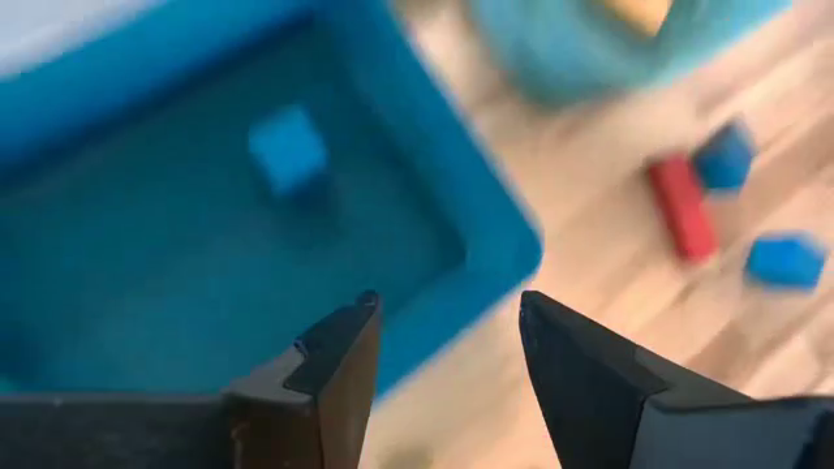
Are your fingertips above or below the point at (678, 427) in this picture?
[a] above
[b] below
a
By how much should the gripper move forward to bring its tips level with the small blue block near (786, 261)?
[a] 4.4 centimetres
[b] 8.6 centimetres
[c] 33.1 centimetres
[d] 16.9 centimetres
d
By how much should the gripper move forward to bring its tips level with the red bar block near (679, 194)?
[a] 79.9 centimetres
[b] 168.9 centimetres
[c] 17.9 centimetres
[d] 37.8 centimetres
c
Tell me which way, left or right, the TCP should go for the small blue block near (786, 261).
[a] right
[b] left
a
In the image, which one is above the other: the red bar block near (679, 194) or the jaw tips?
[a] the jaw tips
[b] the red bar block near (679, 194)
b
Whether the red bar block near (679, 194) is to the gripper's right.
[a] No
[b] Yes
b
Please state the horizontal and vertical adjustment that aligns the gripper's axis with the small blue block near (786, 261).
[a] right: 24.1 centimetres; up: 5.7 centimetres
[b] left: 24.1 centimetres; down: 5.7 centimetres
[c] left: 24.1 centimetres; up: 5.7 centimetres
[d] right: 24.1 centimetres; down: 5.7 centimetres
d
